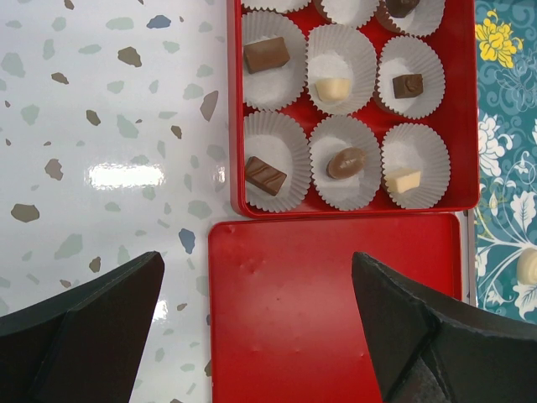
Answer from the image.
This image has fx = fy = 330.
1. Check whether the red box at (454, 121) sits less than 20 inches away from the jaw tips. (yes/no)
yes
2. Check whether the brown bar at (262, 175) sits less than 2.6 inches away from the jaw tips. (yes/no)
no
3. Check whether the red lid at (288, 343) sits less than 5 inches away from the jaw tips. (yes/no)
no
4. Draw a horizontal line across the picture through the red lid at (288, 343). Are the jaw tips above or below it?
above
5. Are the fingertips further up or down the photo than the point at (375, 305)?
up
